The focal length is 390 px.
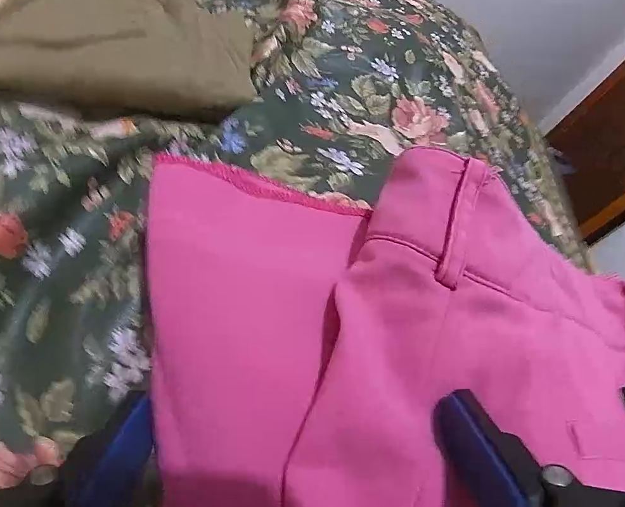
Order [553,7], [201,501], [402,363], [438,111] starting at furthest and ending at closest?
1. [553,7]
2. [438,111]
3. [402,363]
4. [201,501]

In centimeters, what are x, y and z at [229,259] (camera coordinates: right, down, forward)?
(-2.6, 0.2, 12.0)

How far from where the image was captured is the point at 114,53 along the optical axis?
0.635 ft

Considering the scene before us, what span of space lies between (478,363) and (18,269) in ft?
0.587

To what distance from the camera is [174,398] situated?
0.304 ft

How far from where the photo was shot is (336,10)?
33.1 centimetres

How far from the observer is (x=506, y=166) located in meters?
0.390

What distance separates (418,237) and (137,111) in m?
0.182

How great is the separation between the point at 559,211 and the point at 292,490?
493 millimetres

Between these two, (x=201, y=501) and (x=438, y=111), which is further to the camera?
(x=438, y=111)

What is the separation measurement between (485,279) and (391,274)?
34mm

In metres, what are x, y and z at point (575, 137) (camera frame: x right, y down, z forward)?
(1.564, -0.733, 1.862)

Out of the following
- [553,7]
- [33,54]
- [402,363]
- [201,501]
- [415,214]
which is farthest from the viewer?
[553,7]

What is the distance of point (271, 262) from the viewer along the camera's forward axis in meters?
0.124

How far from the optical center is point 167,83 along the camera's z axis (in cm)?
20.6

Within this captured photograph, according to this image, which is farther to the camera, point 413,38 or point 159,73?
point 413,38

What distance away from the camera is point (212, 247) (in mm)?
121

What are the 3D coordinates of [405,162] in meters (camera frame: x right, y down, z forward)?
(0.035, -0.034, 0.140)

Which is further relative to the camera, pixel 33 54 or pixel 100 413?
pixel 33 54

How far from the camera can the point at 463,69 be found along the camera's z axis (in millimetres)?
404

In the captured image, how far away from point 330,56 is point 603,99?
2279 millimetres

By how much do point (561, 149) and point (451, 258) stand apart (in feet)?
8.022

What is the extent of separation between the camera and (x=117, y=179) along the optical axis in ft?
0.586
